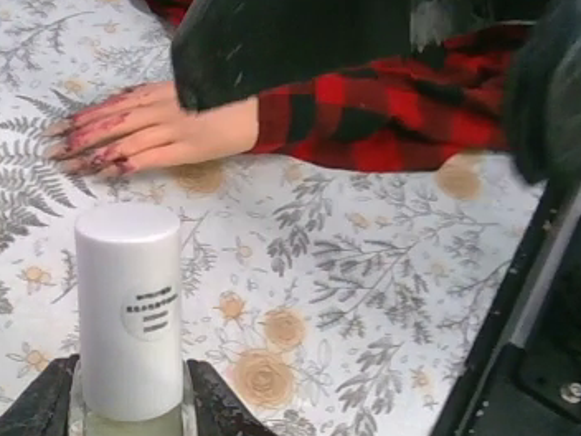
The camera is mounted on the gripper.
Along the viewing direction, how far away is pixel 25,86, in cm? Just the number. 53.6
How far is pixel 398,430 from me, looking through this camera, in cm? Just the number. 46.8
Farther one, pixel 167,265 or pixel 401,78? pixel 401,78
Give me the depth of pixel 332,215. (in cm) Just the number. 55.9
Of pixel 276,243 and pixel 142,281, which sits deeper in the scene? pixel 276,243
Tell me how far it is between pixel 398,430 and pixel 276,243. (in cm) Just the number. 15.3
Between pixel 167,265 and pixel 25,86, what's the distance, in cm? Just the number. 49.0
